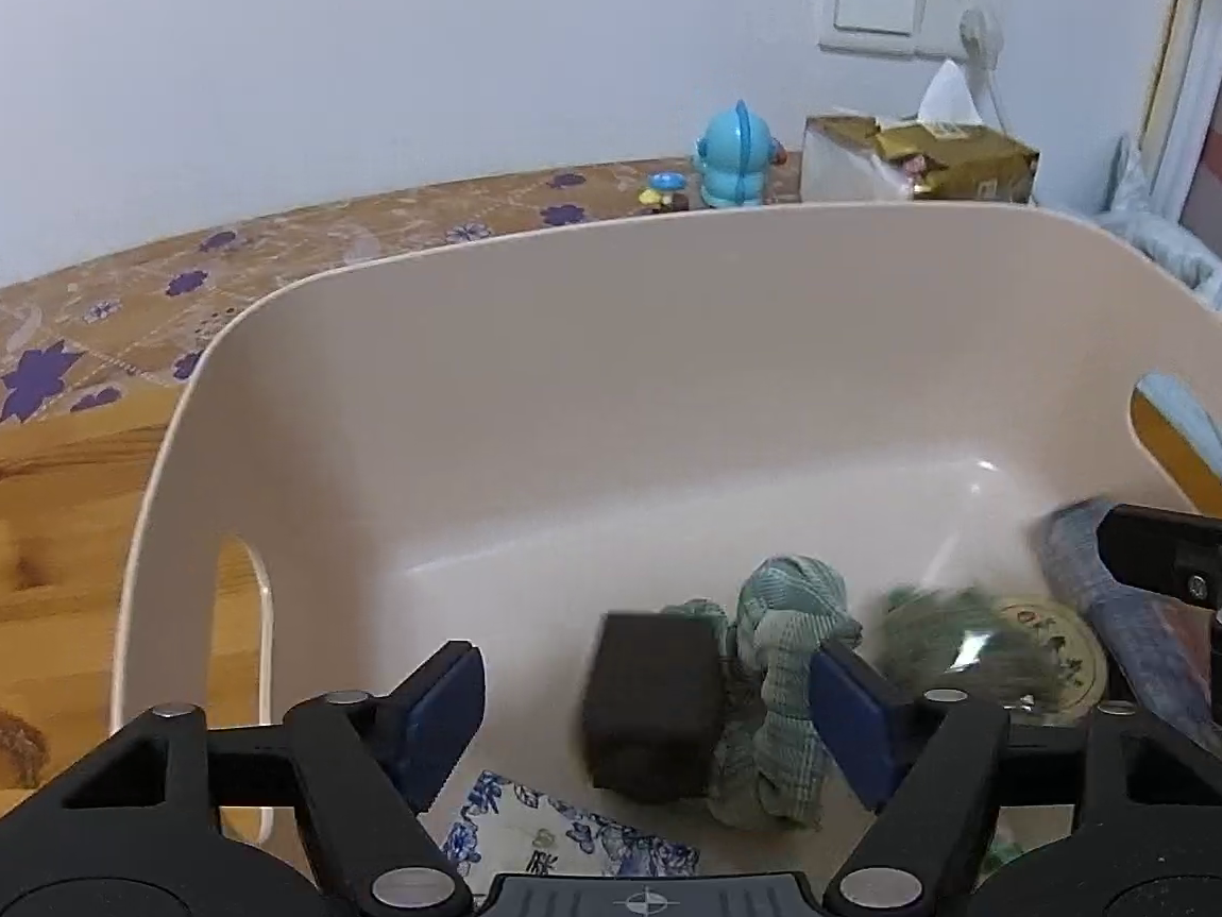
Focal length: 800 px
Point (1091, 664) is 0.024 meters above the table.
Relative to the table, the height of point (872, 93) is 0.046 meters.
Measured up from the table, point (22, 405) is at 0.000 meters.
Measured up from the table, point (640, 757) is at 0.047 meters.
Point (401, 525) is 0.022 meters above the table.
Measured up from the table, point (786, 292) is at 0.090 meters.
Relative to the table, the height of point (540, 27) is 0.106 meters.
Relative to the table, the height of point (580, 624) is 0.000 meters.
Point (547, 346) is 0.082 meters above the table.
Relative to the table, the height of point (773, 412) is 0.042 meters.
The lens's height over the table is 0.224 meters.
